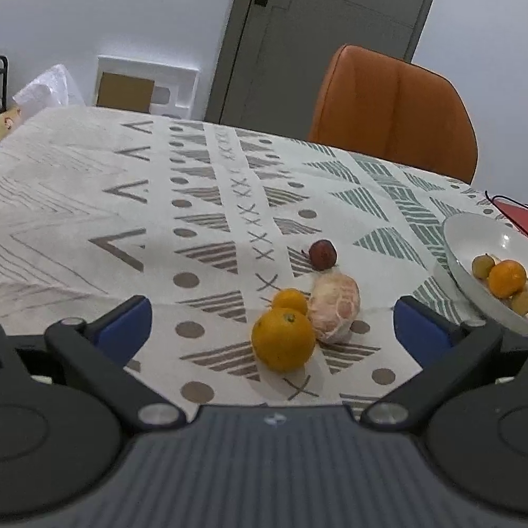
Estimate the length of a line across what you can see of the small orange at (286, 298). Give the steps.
True span ≈ 2.3 cm
Edges: (274, 296), (308, 304)
Apparent span = √((308 − 274)² + (304 − 296)²) = 35 px
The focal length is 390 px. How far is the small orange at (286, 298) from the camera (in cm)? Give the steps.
Distance = focal length × true span ÷ apparent span = 390 × 2.3 ÷ 35 = 25.6 cm
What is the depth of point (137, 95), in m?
1.595
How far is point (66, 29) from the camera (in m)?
1.420
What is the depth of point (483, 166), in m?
1.247
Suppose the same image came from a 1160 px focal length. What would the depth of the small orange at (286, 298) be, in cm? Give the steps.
Distance = focal length × true span ÷ apparent span = 1160 × 2.3 ÷ 35 = 76.2 cm
